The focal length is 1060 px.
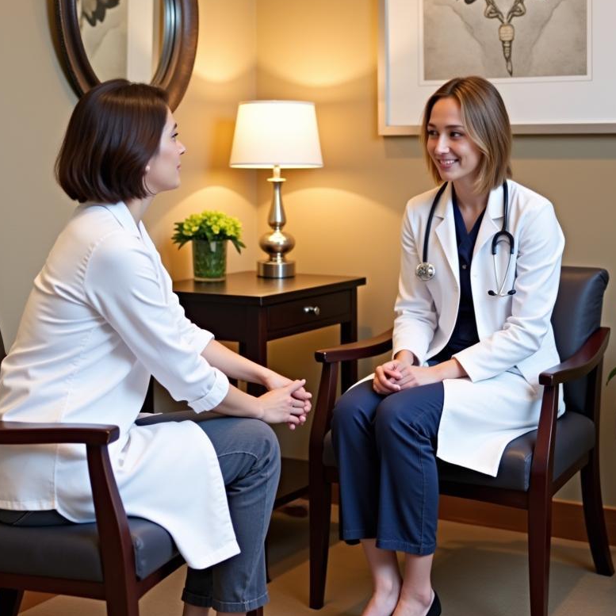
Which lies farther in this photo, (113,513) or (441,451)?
(441,451)

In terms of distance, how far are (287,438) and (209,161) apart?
39.3 inches

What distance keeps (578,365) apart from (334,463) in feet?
2.10

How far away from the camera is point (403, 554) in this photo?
3.05 m

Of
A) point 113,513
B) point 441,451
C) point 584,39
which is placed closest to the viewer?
point 113,513

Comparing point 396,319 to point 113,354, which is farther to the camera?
point 396,319

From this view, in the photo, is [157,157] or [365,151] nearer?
[157,157]

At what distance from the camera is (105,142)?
80.6 inches

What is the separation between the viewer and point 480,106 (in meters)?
2.63

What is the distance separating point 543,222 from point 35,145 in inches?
51.5

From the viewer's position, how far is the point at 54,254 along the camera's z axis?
2038 millimetres

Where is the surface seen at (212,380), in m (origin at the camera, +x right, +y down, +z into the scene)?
(-0.19, 0.15, 2.11)

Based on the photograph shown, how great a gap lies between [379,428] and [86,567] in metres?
0.83

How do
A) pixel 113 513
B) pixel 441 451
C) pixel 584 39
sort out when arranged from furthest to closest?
pixel 584 39 → pixel 441 451 → pixel 113 513

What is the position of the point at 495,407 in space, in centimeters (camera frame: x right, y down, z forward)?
(44, 24, 252)

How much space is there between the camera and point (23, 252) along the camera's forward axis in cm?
271

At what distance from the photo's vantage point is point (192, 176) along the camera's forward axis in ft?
11.0

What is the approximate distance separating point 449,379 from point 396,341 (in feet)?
0.79

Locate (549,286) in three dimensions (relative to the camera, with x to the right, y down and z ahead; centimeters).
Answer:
(60, -5, 262)

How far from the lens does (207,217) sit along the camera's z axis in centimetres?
317

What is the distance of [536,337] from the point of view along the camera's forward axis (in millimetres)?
2592

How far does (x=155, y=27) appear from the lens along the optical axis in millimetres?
3135

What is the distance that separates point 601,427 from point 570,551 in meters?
0.37
